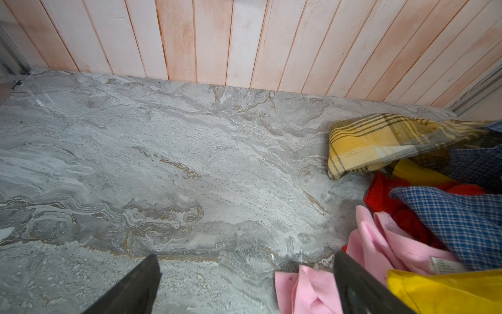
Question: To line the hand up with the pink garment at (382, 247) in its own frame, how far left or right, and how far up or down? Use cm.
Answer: right: 16.7 cm / down: 9.5 cm

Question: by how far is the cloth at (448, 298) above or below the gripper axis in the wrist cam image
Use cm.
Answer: down: 7.1 cm

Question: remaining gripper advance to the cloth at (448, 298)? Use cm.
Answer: 1.9 cm

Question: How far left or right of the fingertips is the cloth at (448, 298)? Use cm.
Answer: right: 16.8 cm

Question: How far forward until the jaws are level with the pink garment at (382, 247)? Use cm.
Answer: 8.3 cm

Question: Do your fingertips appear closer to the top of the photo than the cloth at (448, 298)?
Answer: yes

